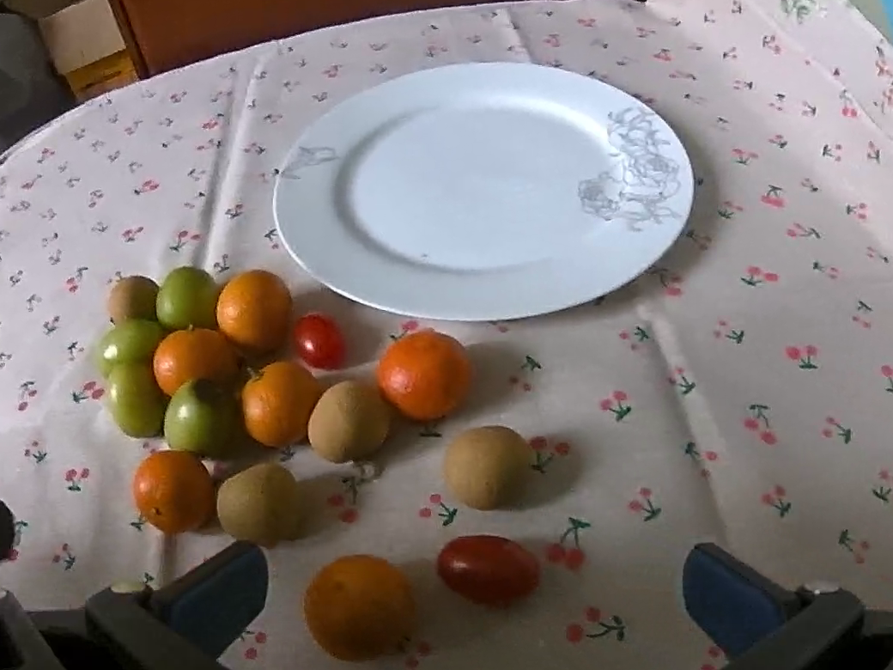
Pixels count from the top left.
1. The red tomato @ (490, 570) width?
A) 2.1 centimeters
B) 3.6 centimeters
A)
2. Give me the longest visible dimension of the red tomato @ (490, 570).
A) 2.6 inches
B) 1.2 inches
B)
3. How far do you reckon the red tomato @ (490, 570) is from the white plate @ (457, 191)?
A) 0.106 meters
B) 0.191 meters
B)
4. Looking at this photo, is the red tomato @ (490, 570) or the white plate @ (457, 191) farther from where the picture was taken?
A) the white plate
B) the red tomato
A)
